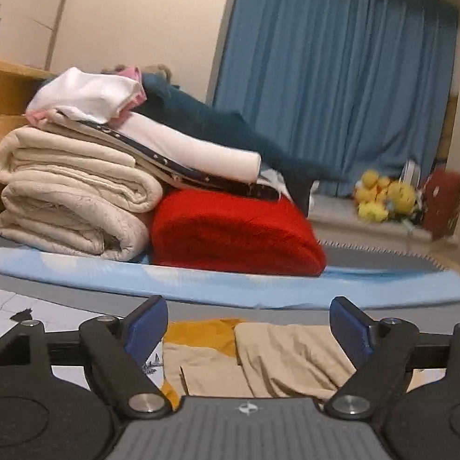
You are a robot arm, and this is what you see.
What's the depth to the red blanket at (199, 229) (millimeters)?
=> Depth: 1061 mm.
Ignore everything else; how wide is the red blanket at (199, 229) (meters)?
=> Roughly 0.244 m.
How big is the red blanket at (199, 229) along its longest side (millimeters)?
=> My estimate is 538 mm.
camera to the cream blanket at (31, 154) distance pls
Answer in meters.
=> 1.005 m or so.
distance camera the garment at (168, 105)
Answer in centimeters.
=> 119.7 cm.
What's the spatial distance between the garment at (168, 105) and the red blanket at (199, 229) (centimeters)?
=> That's roughly 48.8 cm.
